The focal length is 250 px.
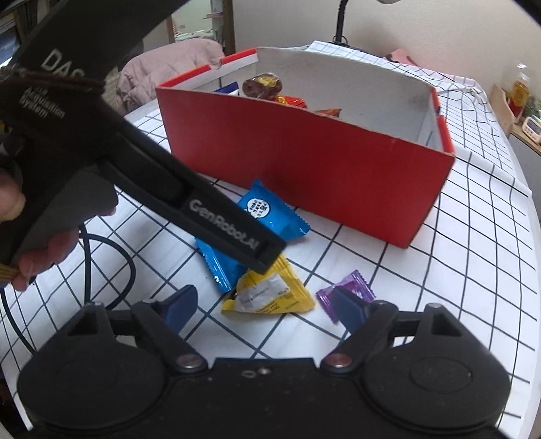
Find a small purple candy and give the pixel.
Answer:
[351,287]

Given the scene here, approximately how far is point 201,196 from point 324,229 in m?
0.157

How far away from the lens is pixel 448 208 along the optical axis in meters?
0.244

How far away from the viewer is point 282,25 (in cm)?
89.2

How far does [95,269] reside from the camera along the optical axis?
202 mm

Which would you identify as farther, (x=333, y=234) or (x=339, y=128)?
(x=333, y=234)

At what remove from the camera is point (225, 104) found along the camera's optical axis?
0.613ft

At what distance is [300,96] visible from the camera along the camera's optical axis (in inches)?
14.02

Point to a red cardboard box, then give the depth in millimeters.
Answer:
(304, 175), 207 millimeters

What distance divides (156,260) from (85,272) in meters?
0.076

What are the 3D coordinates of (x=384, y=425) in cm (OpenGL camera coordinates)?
(2.4, -3.9, -3.4)

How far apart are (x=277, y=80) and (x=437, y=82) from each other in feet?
2.129

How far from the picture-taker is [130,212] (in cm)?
24.8

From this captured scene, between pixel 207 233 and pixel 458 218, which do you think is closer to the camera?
pixel 207 233

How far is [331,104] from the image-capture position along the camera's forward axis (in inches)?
13.44

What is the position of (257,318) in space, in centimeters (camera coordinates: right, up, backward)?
(-0.6, -6.6, -17.8)

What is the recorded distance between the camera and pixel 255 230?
0.365ft

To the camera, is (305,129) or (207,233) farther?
(305,129)

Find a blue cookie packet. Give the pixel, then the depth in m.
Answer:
(270,215), 0.204 m

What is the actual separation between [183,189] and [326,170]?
130 millimetres

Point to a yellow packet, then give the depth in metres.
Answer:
(267, 293), 0.163 metres
